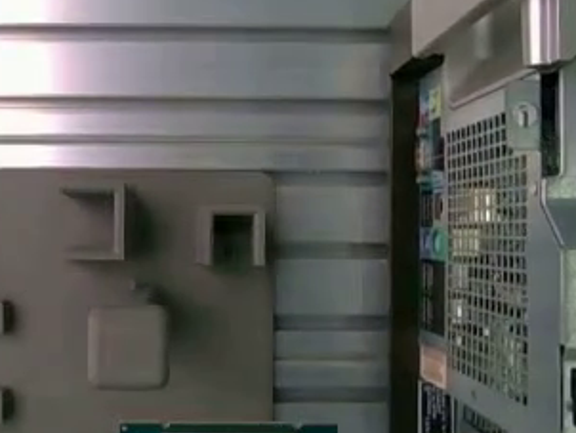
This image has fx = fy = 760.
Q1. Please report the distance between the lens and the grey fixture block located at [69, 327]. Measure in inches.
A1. 15.6 in.

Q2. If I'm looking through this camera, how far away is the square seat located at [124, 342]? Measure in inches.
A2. 10.4 in.

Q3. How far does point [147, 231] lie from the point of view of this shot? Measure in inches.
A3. 15.9 in.

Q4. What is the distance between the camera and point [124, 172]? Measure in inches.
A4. 16.0 in.

